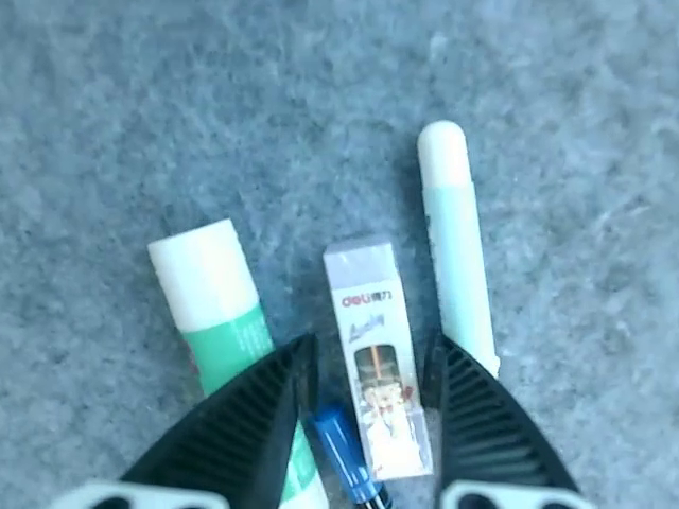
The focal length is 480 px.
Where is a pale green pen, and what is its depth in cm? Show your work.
Location: (455, 248)
Edges: (430, 255), (482, 247)
Apparent span = √((482 − 430)² + (255 − 247)²) = 53 px
Actual span ≈ 1.2 cm
Depth = focal length × actual span / apparent span = 480 × 1.2 / 53 = 10.9 cm
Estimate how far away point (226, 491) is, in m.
0.08
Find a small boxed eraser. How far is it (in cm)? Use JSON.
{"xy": [376, 350], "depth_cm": 11.0}
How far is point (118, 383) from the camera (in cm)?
12.6
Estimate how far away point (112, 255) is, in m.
0.12
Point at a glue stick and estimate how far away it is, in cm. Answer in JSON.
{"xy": [219, 302], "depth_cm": 10.4}
